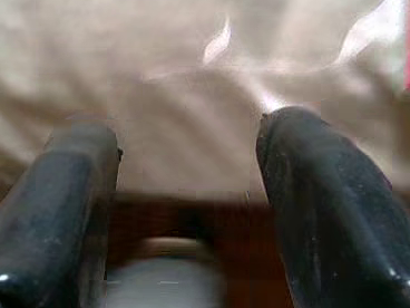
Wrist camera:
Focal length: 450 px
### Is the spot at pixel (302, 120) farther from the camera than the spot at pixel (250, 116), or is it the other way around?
the spot at pixel (250, 116)

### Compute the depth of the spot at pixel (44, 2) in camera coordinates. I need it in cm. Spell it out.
twenty-three centimetres

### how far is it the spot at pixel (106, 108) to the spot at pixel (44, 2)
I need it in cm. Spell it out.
six centimetres

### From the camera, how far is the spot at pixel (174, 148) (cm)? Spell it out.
twenty-five centimetres

